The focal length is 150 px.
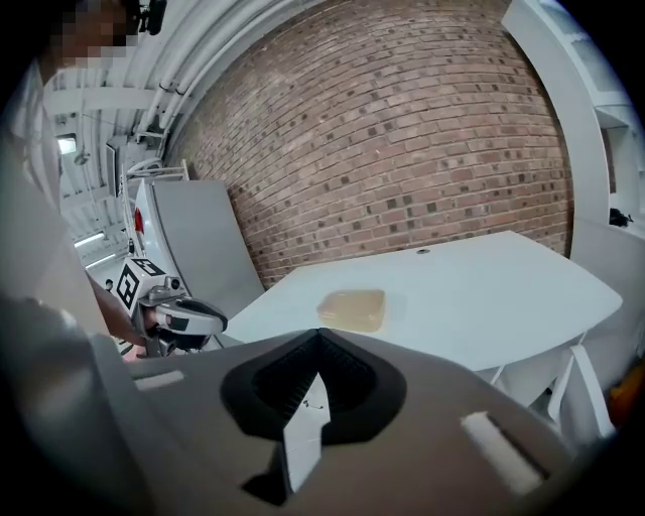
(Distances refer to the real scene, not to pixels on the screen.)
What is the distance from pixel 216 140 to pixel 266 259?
3.549 feet

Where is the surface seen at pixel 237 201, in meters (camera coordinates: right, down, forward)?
(-0.638, -0.412, 1.019)

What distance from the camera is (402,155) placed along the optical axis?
55.6cm

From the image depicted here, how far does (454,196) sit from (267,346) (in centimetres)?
82.4

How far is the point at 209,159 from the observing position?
3.293 ft

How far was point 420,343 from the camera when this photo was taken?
237 mm

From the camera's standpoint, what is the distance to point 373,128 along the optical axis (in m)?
0.555

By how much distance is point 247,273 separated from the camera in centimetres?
100.7

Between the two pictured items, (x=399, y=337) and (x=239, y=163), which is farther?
(x=239, y=163)

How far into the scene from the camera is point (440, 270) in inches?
16.58

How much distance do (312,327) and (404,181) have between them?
2.260 feet

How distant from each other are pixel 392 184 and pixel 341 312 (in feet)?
1.941

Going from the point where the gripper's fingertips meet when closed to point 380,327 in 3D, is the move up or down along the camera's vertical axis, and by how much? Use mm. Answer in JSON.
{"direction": "down", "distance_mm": 110}

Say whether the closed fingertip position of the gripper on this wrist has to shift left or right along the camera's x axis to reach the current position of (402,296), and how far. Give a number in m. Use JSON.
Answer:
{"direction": "right", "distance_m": 0.229}

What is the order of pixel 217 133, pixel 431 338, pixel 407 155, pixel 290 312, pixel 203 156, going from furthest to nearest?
pixel 203 156, pixel 217 133, pixel 407 155, pixel 290 312, pixel 431 338

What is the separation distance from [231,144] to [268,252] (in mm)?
862

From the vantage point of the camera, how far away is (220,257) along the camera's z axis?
2.761 feet

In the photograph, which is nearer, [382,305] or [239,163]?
[382,305]

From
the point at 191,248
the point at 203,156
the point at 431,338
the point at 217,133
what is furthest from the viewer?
the point at 203,156

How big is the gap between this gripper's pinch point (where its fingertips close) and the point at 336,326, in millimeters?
271

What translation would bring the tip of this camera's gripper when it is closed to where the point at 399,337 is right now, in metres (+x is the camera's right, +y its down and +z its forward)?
(0.165, 0.114, 0.165)

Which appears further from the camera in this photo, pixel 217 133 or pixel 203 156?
pixel 203 156

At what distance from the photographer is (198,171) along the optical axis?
1.108 m

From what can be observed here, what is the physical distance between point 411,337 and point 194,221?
108.5 centimetres

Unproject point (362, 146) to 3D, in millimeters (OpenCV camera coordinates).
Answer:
(185, -509, 607)

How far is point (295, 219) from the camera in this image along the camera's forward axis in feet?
2.884

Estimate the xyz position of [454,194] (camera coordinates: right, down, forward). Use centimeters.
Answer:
(58.2, -27.4, 52.1)
